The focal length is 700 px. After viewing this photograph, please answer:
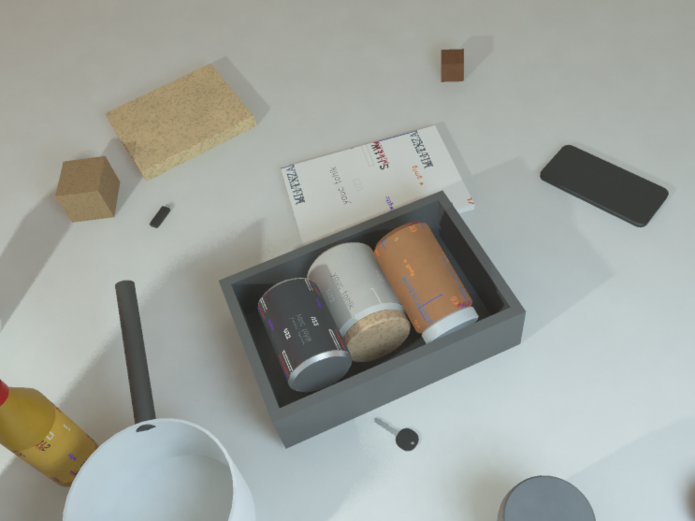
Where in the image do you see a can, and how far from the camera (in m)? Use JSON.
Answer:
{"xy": [304, 335], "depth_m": 0.743}

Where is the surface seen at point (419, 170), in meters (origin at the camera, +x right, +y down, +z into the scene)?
(0.102, -0.127, 0.996)

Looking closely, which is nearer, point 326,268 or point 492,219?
point 326,268

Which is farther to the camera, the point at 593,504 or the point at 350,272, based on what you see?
the point at 350,272

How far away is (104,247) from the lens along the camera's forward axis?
3.266 feet

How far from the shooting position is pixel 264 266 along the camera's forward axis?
850 mm

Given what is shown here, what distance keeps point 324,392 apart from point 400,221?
250 millimetres

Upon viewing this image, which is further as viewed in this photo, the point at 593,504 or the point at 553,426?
the point at 553,426

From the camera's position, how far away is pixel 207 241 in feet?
3.214

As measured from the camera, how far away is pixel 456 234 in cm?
86.0

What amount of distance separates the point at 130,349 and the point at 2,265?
357 mm

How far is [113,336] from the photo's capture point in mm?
907

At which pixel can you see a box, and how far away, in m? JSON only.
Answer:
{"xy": [88, 189], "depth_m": 0.984}

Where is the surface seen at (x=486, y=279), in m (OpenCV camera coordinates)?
(0.163, 0.022, 0.818)

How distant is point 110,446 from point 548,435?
465 millimetres

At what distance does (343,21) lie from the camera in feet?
4.044

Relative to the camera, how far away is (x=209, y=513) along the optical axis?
0.756 meters

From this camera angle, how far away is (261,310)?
79.2cm

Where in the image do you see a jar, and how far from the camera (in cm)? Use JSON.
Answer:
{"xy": [425, 282], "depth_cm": 76.6}

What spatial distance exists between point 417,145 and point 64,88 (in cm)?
63.1
